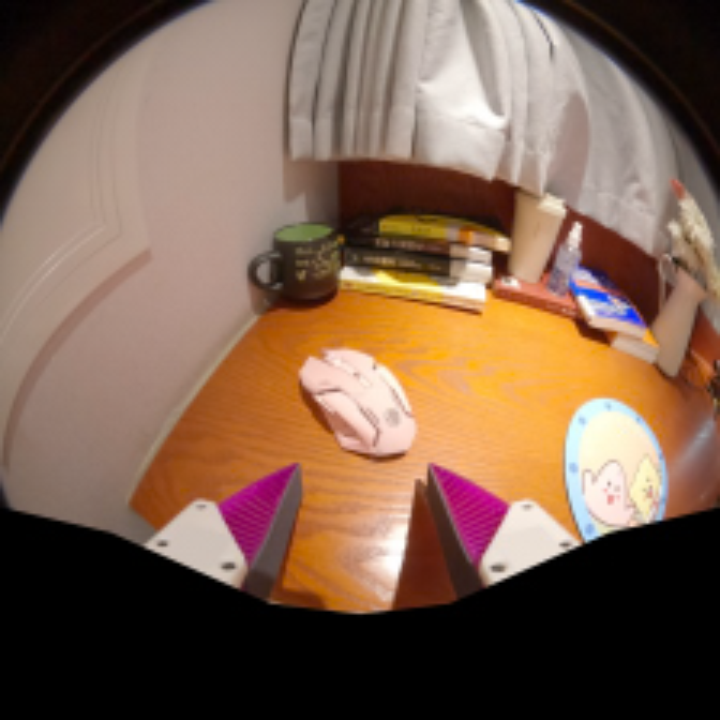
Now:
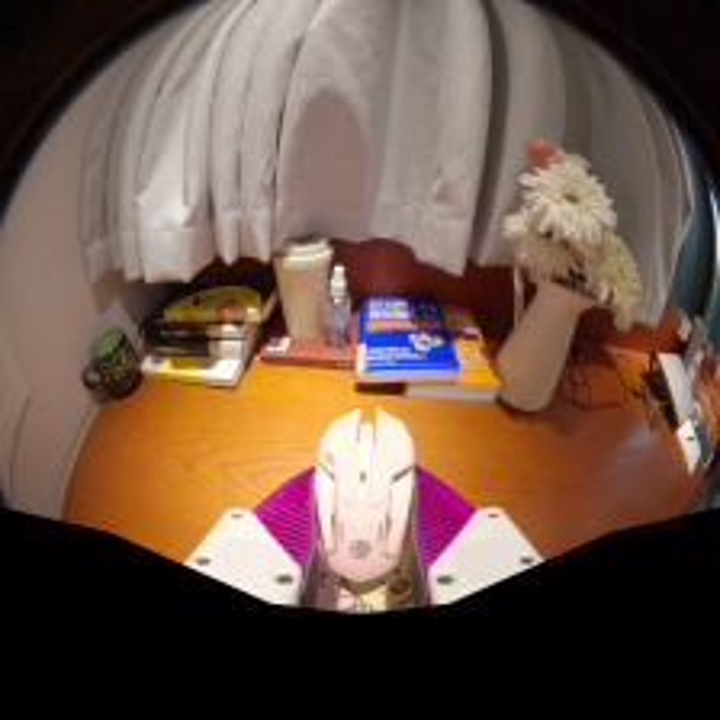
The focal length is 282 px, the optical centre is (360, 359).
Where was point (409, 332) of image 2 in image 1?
[606, 294]
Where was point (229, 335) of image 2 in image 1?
[477, 258]
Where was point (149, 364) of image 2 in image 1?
[352, 274]
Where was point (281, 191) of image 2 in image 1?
[553, 146]
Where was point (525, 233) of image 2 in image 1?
[680, 237]
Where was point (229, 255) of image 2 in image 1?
[516, 177]
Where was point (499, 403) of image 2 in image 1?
[656, 366]
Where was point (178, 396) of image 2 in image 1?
[406, 313]
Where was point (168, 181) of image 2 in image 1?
[465, 87]
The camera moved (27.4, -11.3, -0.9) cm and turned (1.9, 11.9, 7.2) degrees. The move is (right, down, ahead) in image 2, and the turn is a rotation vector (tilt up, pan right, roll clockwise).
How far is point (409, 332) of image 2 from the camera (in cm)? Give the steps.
Match in image 1: (606, 294)
Lens distortion: too large to triangulate
Depth by eye ≈ 44.7 cm
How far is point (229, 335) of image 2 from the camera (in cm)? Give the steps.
Match in image 1: (477, 258)
Lens distortion: too large to triangulate
Depth by eye ≈ 40.4 cm
